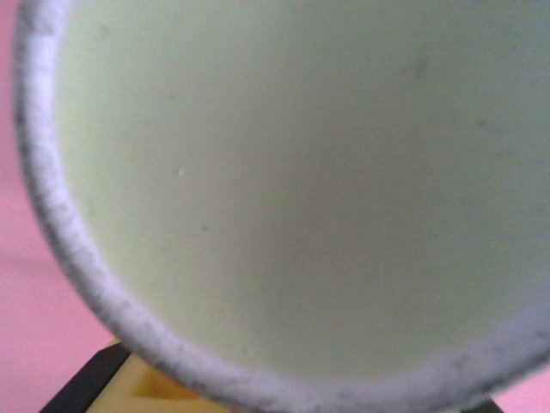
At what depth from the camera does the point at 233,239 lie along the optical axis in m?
0.035

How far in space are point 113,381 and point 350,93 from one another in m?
0.055

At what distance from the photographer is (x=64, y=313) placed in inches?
6.04

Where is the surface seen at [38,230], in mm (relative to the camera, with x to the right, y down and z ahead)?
(-104, 11, 147)

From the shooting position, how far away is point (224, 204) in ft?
0.113

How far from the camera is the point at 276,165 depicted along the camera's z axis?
3.4 cm

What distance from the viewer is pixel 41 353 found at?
0.158 metres

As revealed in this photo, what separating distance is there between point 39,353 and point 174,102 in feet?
0.587

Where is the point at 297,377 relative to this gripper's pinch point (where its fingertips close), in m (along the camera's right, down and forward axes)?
(0.002, -0.011, -0.059)

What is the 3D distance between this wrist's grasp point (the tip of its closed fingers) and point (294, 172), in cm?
7.0

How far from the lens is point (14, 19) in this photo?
5.31 inches

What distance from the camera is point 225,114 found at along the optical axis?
0.034 meters

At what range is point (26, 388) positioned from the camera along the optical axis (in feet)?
0.528

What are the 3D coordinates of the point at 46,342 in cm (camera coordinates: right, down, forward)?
(-10.7, 6.4, 15.6)

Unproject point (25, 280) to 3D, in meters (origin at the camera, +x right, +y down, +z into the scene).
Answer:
(-0.114, 0.034, 0.153)

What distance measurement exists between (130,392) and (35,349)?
145 mm

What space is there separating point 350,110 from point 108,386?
0.054m

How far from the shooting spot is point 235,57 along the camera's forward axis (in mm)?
34
